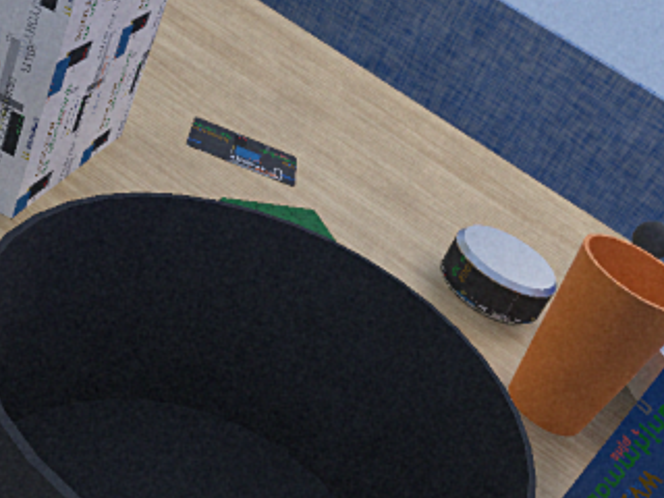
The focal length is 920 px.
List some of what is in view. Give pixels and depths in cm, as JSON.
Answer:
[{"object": "pot", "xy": [237, 469], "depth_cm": 42.3}]

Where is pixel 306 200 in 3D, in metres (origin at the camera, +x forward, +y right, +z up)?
(0.692, -0.018, 0.035)

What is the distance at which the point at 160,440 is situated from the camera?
41.9 cm

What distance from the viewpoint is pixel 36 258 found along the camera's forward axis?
1.107ft

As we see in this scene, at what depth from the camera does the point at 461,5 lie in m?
1.124

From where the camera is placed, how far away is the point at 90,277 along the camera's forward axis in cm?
37.4

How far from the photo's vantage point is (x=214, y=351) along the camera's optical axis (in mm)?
429

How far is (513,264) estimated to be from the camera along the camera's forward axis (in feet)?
2.186

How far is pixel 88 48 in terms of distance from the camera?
508 millimetres

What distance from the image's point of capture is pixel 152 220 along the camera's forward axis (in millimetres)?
377
